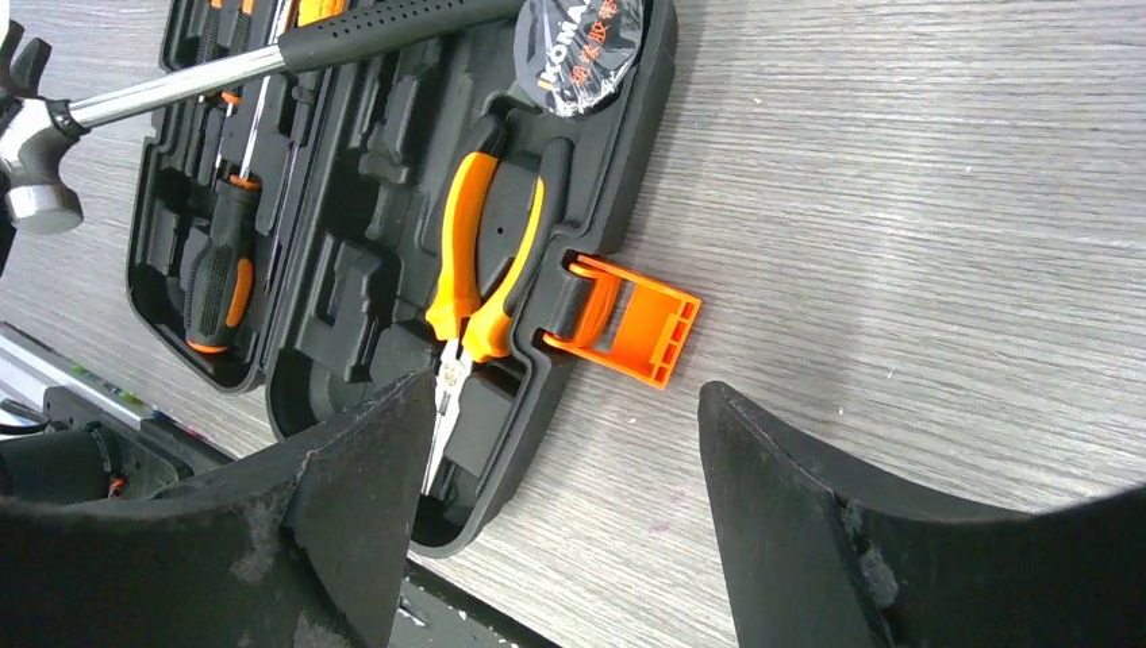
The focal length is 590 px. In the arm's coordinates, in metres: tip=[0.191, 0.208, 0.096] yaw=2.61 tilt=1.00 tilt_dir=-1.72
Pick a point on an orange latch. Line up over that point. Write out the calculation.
Orange latch: at (658, 317)
Where the gripper would land: (672, 373)
Error right in the image ~ -0.005 m
Error up in the image ~ 0.020 m
Image right, in the arm's axes = (cos(yaw), sin(yaw)) = (cos(2.61), sin(2.61)) = (-0.862, 0.507)
Image up, in the arm's axes = (-sin(yaw), cos(yaw)) = (-0.507, -0.862)
Move = error right * image right + error up * image up = -0.005 * (-0.862, 0.507) + 0.020 * (-0.507, -0.862) = (-0.006, -0.020) m
Target = tip + move = (0.191, 0.208) + (-0.006, -0.020) = (0.185, 0.188) m
Distance to move = sqrt((-0.006)**2 + (-0.020)**2) = 0.021 m
Lined up before moving (within 0.02 m)? 0.021 >= 0.02, so no
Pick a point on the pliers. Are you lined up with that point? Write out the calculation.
Pliers: at (470, 323)
Where the gripper would land: (672, 373)
Error right in the image ~ -0.076 m
Error up in the image ~ 0.018 m
Image right, in the arm's axes = (cos(yaw), sin(yaw)) = (cos(2.61), sin(2.61)) = (-0.862, 0.507)
Image up, in the arm's axes = (-sin(yaw), cos(yaw)) = (-0.507, -0.862)
Move = error right * image right + error up * image up = -0.076 * (-0.862, 0.507) + 0.018 * (-0.507, -0.862) = (0.056, -0.054) m
Target = tip + move = (0.191, 0.208) + (0.056, -0.054) = (0.247, 0.154) m
Distance to move = sqrt(0.056**2 + (-0.054)**2) = 0.078 m
Lined up (within 0.02 m)? 0.078 >= 0.02, so no
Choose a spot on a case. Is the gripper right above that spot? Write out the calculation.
Case: at (364, 127)
Where the gripper would land: (672, 373)
Error right in the image ~ -0.138 m
Error up in the image ~ 0.108 m
Image right, in the arm's axes = (cos(yaw), sin(yaw)) = (cos(2.61), sin(2.61)) = (-0.862, 0.507)
Image up, in the arm's axes = (-sin(yaw), cos(yaw)) = (-0.507, -0.862)
Move = error right * image right + error up * image up = -0.138 * (-0.862, 0.507) + 0.108 * (-0.507, -0.862) = (0.064, -0.163) m
Target = tip + move = (0.191, 0.208) + (0.064, -0.163) = (0.255, 0.045) m
Distance to move = sqrt(0.064**2 + (-0.163)**2) = 0.175 m
Lined up (within 0.02 m)? 0.175 >= 0.02, so no
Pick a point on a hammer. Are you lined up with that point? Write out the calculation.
Hammer: at (45, 124)
Where the gripper would land: (672, 373)
Error right in the image ~ -0.205 m
Error up in the image ~ 0.093 m
Image right, in the arm's axes = (cos(yaw), sin(yaw)) = (cos(2.61), sin(2.61)) = (-0.862, 0.507)
Image up, in the arm's axes = (-sin(yaw), cos(yaw)) = (-0.507, -0.862)
Move = error right * image right + error up * image up = -0.205 * (-0.862, 0.507) + 0.093 * (-0.507, -0.862) = (0.130, -0.184) m
Target = tip + move = (0.191, 0.208) + (0.130, -0.184) = (0.321, 0.024) m
Distance to move = sqrt(0.130**2 + (-0.184)**2) = 0.225 m
Lined up (within 0.02 m)? 0.225 >= 0.02, so no
